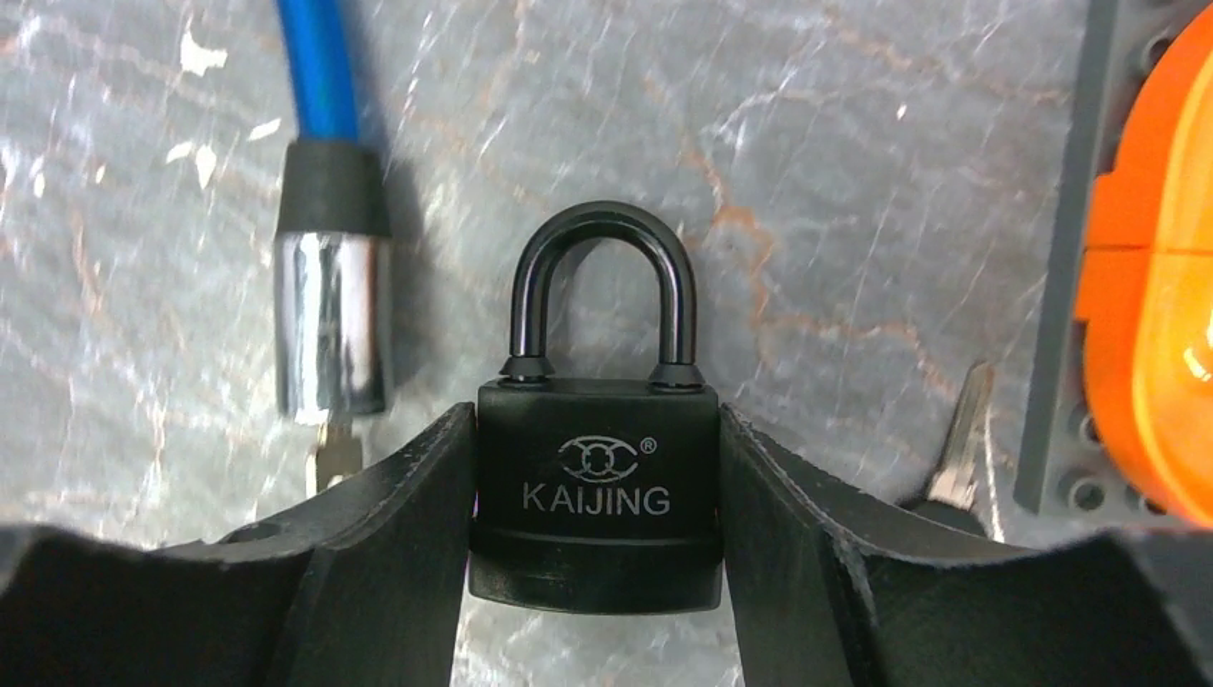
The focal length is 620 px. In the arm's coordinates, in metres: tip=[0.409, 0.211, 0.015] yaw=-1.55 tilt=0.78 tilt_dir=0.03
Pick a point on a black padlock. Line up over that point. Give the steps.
Black padlock: at (595, 528)
Spot straight below the gripper: (596, 415)
Gap right in the picture ~ 0.001 m
Gap up in the picture ~ -0.019 m
Picture right, in the arm's axes = (cos(yaw), sin(yaw)) = (cos(-1.55), sin(-1.55)) = (0.021, -1.000)
Picture up, in the arm's axes = (-sin(yaw), cos(yaw)) = (1.000, 0.021)
Move = gap right * picture right + gap up * picture up = 0.001 * (0.021, -1.000) + (-0.019) * (1.000, 0.021) = (-0.019, -0.001) m
Goal = tip + move = (0.409, 0.211) + (-0.019, -0.001) = (0.390, 0.210) m
Distance to move = sqrt((-0.019)**2 + (-0.001)**2) = 0.019 m
Lined up before the move (within 0.02 m)? 0.019 < 0.02, so yes
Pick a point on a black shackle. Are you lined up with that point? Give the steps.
Black shackle: at (604, 218)
Spot straight below the gripper: (596, 415)
Gap right in the picture ~ 0.002 m
Gap up in the picture ~ 0.046 m
Picture right, in the arm's axes = (cos(yaw), sin(yaw)) = (cos(-1.55), sin(-1.55)) = (0.021, -1.000)
Picture up, in the arm's axes = (-sin(yaw), cos(yaw)) = (1.000, 0.021)
Move = gap right * picture right + gap up * picture up = 0.002 * (0.021, -1.000) + 0.046 * (1.000, 0.021) = (0.046, -0.001) m
Goal = tip + move = (0.409, 0.211) + (0.046, -0.001) = (0.455, 0.210) m
Distance to move = sqrt(0.046**2 + (-0.001)**2) = 0.046 m
Lined up (within 0.02 m)? 0.046 >= 0.02, so no
